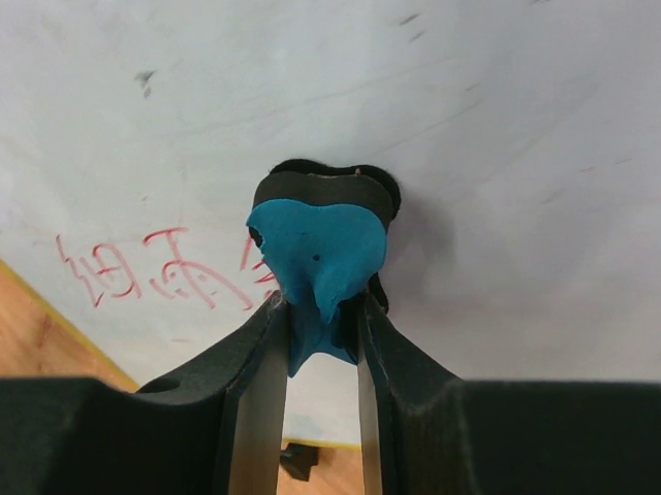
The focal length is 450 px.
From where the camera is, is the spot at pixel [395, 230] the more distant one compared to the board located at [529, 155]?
Yes
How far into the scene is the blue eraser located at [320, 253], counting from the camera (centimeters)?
11.4 centimeters
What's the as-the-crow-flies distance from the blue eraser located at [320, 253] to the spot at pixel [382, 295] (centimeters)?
4.5 centimeters
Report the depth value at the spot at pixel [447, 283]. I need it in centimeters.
14.1 centimeters
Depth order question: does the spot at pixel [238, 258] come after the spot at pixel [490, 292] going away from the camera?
Yes
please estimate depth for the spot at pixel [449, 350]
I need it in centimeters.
16.5 centimeters
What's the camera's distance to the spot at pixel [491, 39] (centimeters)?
8.9 centimeters
